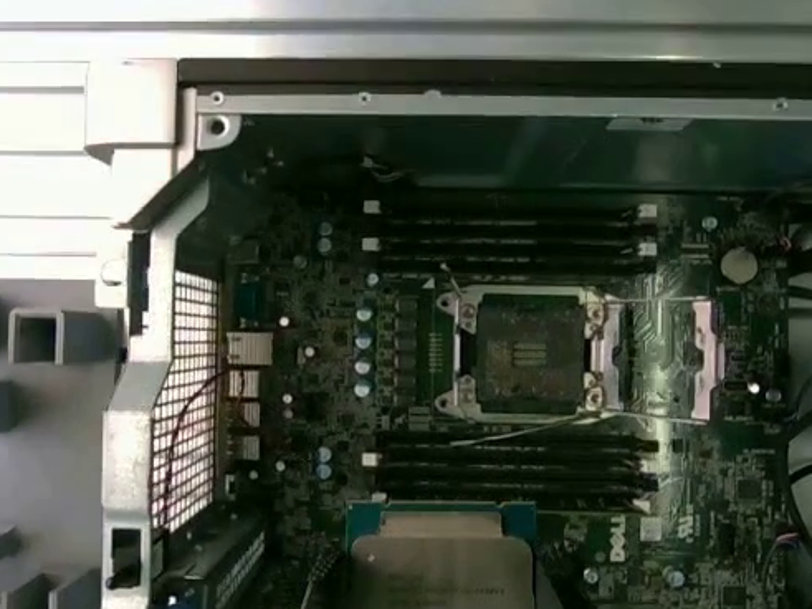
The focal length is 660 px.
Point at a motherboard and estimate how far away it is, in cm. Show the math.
Location: (573, 353)
Endpoints: (228, 398), (776, 427)
Size in pixels = sqrt((776 - 228)^2 + (427 - 398)^2) = 549 px
Actual size: about 29.9 cm
Distance = focal length * actual size / size in pixels = 660 * 29.9 / 549 = 35.9 cm
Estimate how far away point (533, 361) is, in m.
0.362
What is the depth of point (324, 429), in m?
0.366
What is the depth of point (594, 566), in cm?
36.0
